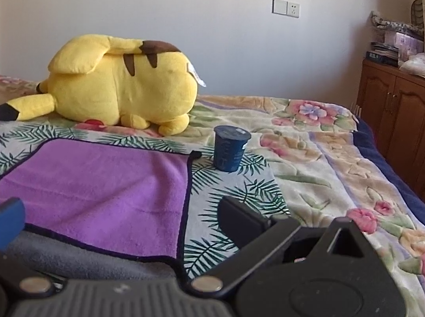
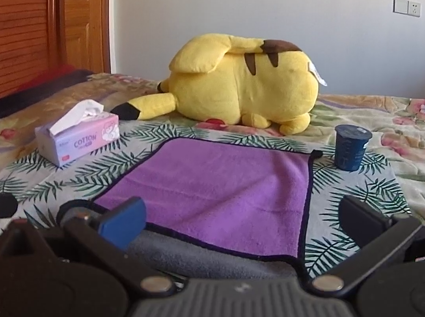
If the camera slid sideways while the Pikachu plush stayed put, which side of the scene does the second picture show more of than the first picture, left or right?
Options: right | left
left

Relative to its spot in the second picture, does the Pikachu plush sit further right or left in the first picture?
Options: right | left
left

